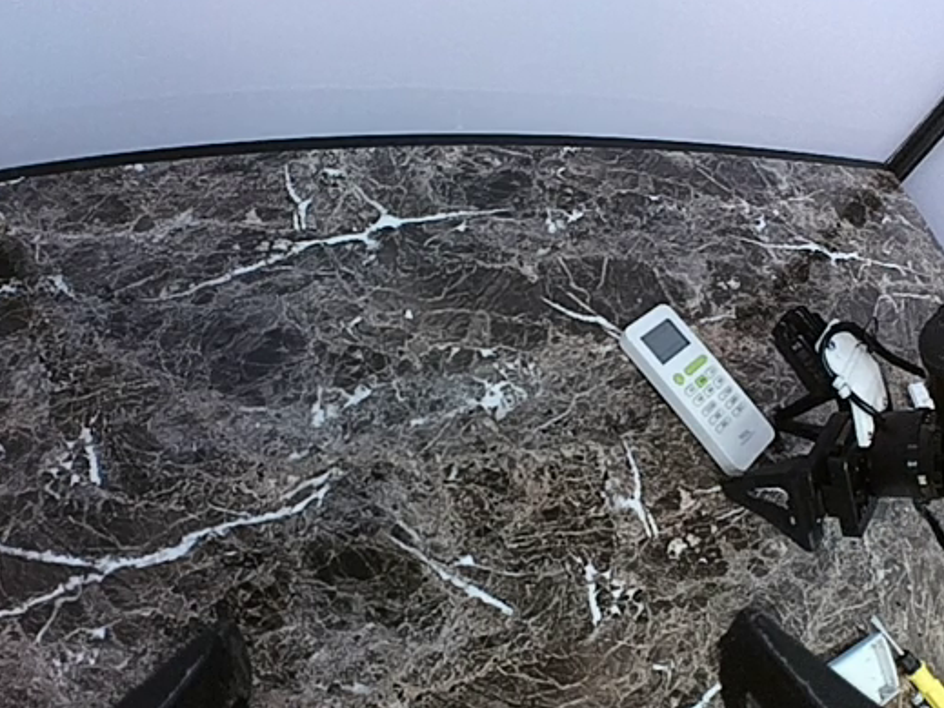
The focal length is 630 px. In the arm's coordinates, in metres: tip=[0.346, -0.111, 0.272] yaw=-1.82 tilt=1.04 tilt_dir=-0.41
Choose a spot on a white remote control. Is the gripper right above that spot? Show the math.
White remote control: at (661, 344)
Going straight down, the gripper lands at: (366, 683)
Error right in the image ≈ 0.202 m
Error up in the image ≈ 0.234 m
Image right, in the arm's axes = (cos(yaw), sin(yaw)) = (cos(-1.82), sin(-1.82)) = (-0.247, -0.969)
Image up, in the arm's axes = (-sin(yaw), cos(yaw)) = (0.969, -0.247)
Move = error right × image right + error up × image up = 0.202 × (-0.247, -0.969) + 0.234 × (0.969, -0.247) = (0.177, -0.254) m
Goal = tip + move = (0.346, -0.111) + (0.177, -0.254) = (0.523, -0.365) m
Distance to move = √(0.177² + (-0.254)²) = 0.310 m
Lined up (within 0.02 m)? 0.310 ≥ 0.02, so no
